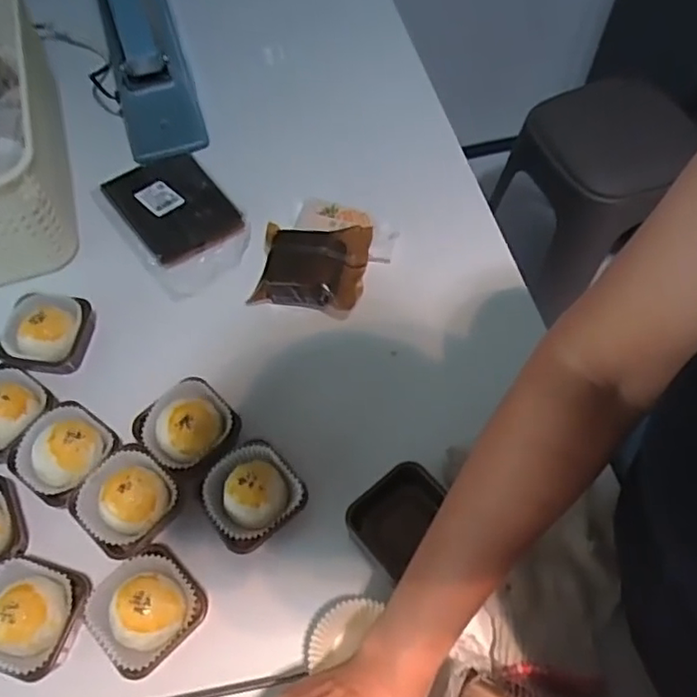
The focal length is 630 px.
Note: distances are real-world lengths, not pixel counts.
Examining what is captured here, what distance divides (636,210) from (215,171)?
90.9cm

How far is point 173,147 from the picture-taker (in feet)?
2.28

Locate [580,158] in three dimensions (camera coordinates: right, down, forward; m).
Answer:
(0.397, -0.326, 1.080)

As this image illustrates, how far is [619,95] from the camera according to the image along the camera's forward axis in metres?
1.11

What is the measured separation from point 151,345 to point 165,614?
250mm

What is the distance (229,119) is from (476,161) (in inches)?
25.51

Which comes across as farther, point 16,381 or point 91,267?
point 91,267

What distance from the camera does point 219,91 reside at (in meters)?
1.29

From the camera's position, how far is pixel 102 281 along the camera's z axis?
632 mm

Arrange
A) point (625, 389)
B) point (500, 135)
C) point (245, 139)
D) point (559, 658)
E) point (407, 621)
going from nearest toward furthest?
point (625, 389), point (407, 621), point (559, 658), point (245, 139), point (500, 135)

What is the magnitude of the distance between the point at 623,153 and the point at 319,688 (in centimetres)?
99.1

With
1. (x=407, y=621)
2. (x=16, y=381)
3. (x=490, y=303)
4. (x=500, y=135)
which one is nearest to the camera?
(x=407, y=621)

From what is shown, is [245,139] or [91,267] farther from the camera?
[245,139]

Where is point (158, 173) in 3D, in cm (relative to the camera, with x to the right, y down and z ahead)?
(-20.6, -19.0, 68.4)

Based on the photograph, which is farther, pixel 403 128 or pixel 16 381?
pixel 403 128

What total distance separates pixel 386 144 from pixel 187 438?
3.897 feet

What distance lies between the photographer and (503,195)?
121.7cm

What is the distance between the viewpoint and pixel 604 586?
480mm

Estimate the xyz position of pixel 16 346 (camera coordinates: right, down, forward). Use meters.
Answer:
(-0.297, -0.002, 0.563)

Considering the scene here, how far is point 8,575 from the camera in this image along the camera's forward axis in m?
0.46

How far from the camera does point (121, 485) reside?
48.9cm

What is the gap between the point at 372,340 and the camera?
23.49 inches

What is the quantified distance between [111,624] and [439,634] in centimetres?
23.9
